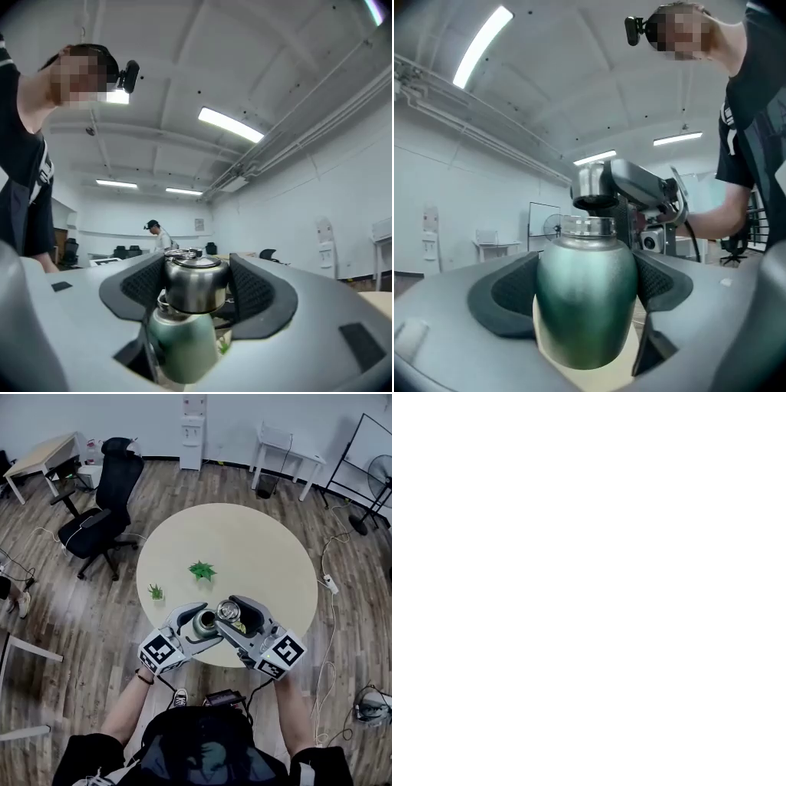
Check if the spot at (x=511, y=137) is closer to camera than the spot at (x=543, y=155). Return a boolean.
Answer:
True
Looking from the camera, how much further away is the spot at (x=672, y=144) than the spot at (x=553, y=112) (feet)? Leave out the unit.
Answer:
2.9
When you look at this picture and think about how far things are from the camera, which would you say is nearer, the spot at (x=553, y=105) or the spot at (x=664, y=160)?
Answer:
spot at (x=553, y=105)
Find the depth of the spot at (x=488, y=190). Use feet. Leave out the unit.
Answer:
6.7
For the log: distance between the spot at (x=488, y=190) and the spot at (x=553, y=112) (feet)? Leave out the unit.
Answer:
7.8
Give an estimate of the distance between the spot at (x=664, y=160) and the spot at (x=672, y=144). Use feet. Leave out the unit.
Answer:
2.2
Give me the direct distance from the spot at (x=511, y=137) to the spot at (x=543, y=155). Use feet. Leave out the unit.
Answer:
3.8
